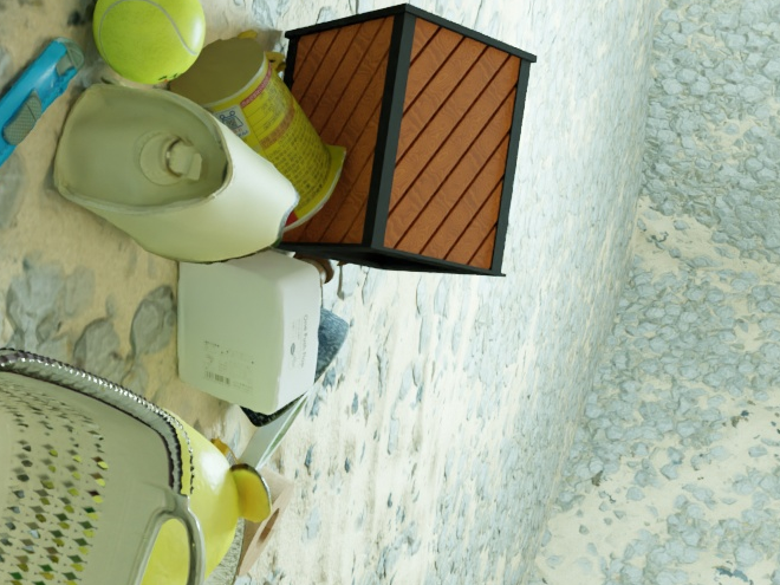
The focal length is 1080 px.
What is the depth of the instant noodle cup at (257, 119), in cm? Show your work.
Edges: (203, 48), (328, 199)
Actual size ~ 13.5 cm
Apparent size = sqrt((328 - 203)**2 + (199 - 48)**2) = 196 px
Depth = focal length * actual size / apparent size = 1080 * 13.5 / 196 = 74.4 cm
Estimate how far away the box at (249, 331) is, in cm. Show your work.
Edges: (263, 251), (264, 414)
Actual size ~ 12.2 cm
Apparent size = sqrt((264 - 263)**2 + (414 - 251)**2) = 163 px
Depth = focal length * actual size / apparent size = 1080 * 12.2 / 163 = 80.8 cm
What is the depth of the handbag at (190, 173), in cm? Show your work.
Edges: (71, 108), (278, 241)
Actual size ~ 14.9 cm
Apparent size = sqrt((278 - 71)**2 + (241 - 108)**2) = 246 px
Depth = focal length * actual size / apparent size = 1080 * 14.9 / 246 = 65.4 cm
